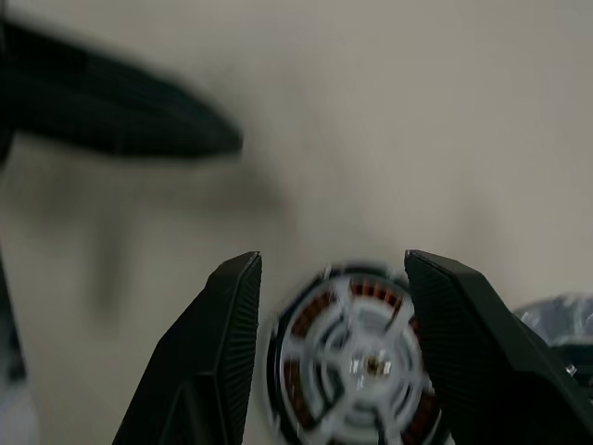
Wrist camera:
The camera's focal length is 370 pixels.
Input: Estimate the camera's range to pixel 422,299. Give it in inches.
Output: 3.6
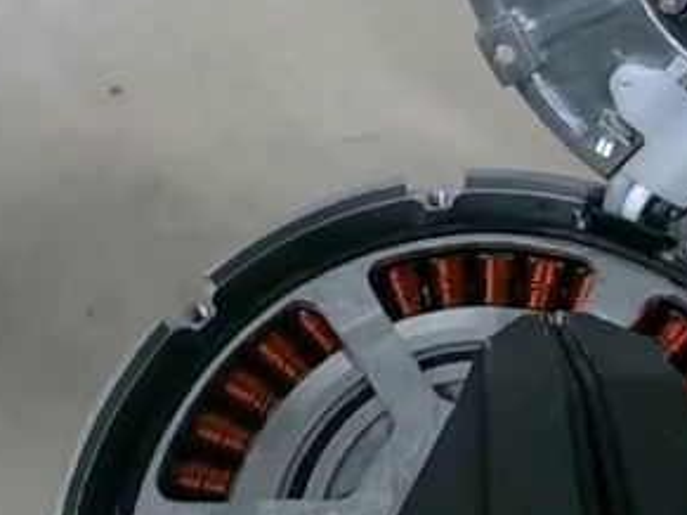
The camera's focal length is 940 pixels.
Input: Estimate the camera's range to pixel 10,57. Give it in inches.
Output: 7.2
